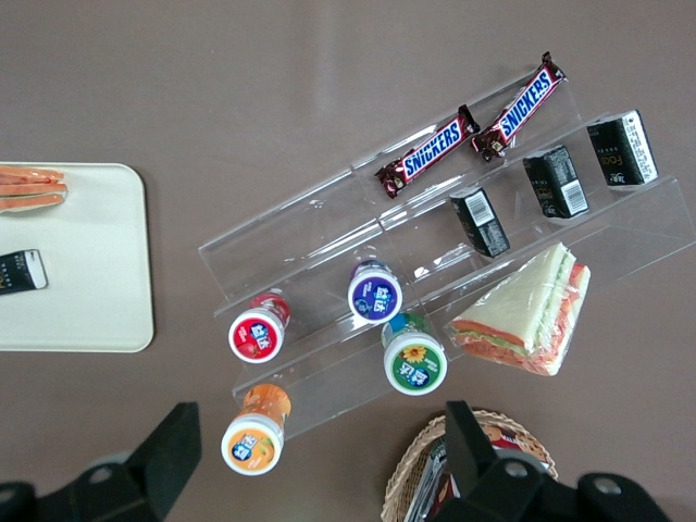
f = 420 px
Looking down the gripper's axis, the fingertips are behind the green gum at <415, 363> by 209 millimeters.
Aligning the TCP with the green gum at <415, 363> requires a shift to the right.
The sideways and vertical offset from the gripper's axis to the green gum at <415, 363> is 64 millimeters to the right and 64 millimeters down.
